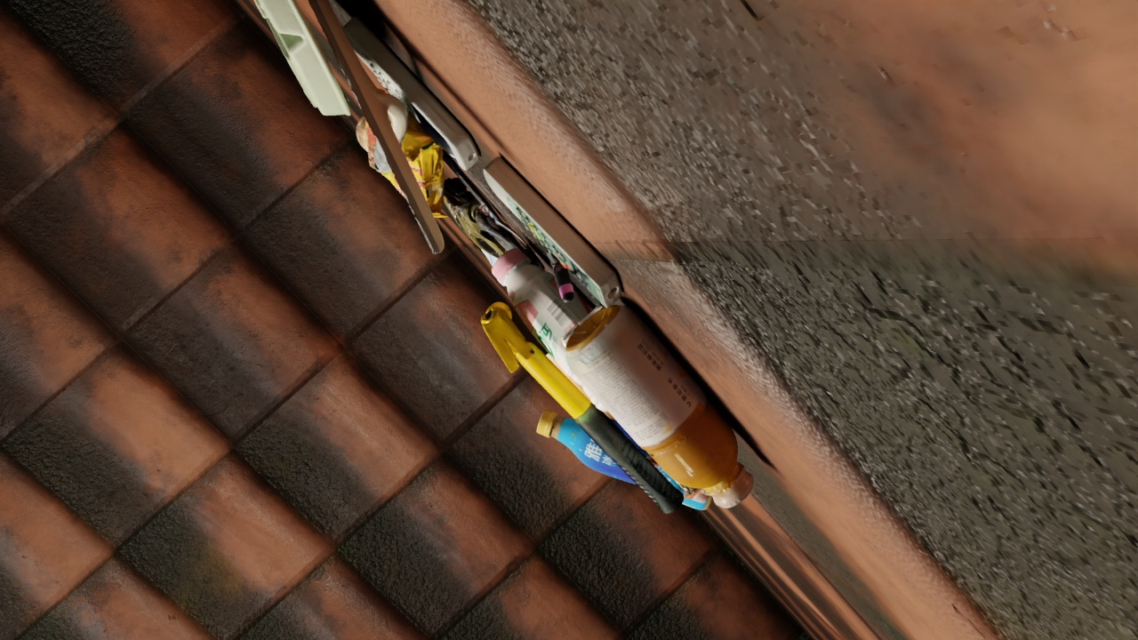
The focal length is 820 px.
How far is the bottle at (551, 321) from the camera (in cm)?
85.7
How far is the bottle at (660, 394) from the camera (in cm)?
65.0
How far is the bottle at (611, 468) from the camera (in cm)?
95.9
